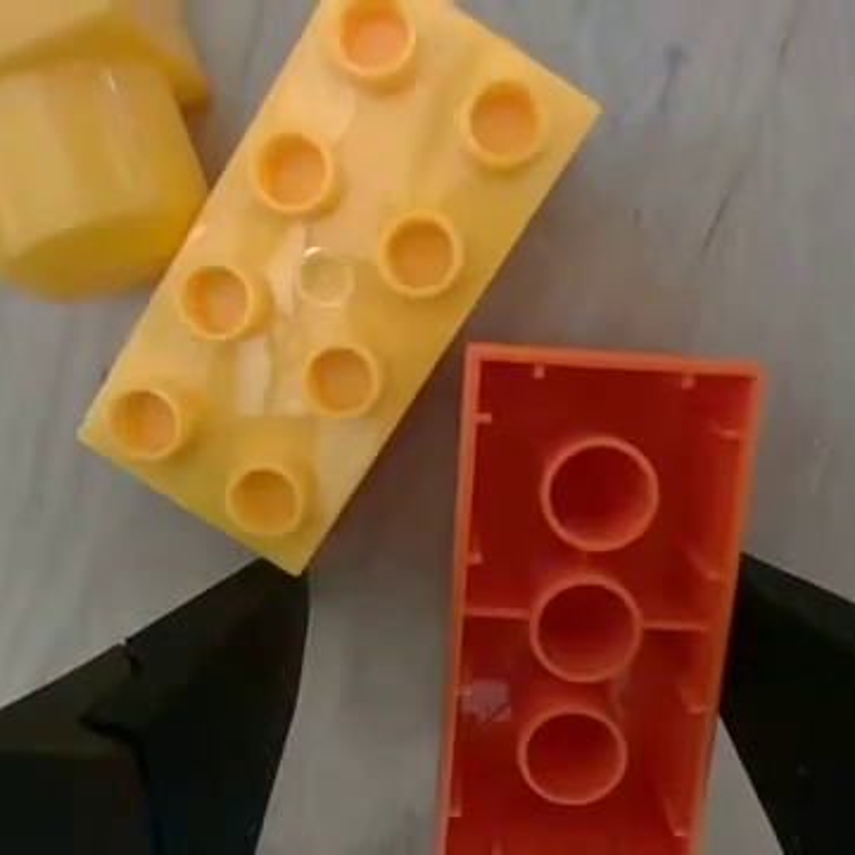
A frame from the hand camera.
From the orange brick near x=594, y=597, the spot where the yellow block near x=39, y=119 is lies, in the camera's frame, 6cm to the left, 5cm up and 2cm back.
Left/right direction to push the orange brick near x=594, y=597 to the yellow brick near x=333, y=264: left.
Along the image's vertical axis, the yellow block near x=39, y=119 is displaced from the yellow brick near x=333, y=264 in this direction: up.
